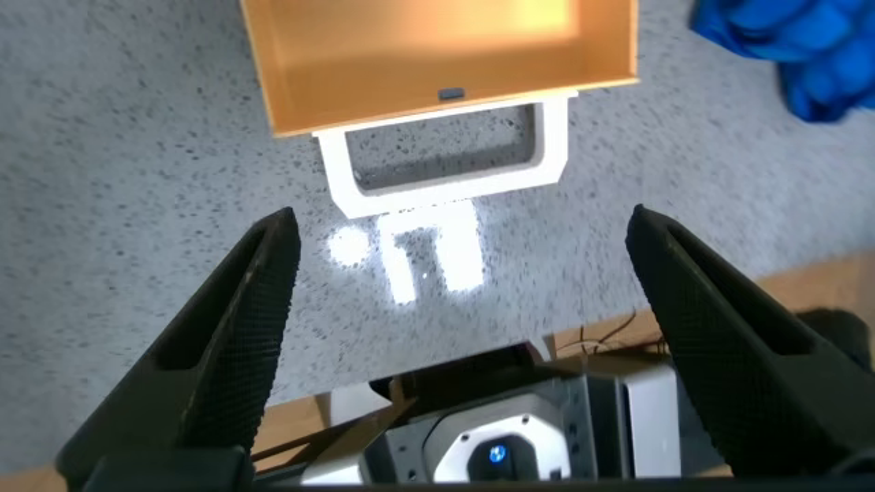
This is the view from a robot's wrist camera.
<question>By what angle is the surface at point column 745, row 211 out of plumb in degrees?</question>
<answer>90°</answer>
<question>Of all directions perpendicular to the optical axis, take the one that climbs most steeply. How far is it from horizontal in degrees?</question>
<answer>22°</answer>
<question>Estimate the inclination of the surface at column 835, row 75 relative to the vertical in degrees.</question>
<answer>29°</answer>
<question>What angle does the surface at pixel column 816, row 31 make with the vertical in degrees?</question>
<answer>57°</answer>
